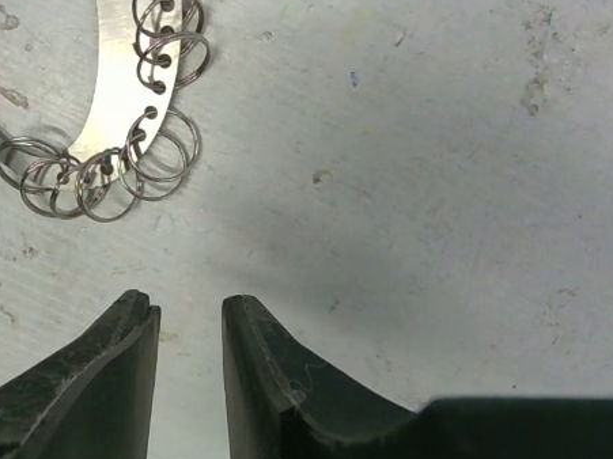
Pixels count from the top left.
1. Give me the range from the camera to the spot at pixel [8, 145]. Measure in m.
It's 0.183m away.
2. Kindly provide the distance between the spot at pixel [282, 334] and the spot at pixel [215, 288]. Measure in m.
I get 0.098m.
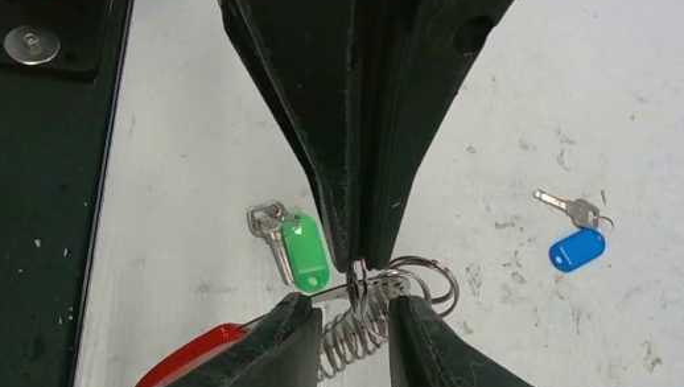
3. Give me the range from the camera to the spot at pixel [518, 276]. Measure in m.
It's 0.371m away.
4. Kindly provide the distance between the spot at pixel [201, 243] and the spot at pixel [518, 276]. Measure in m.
I get 0.202m.
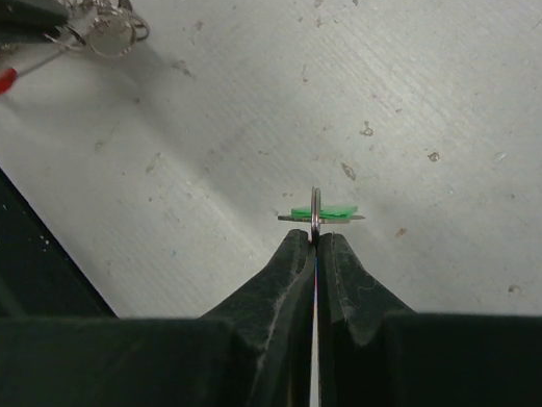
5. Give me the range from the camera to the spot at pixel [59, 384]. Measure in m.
It's 0.033m away.
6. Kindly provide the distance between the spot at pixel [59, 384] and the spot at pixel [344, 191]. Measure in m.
I get 0.213m.
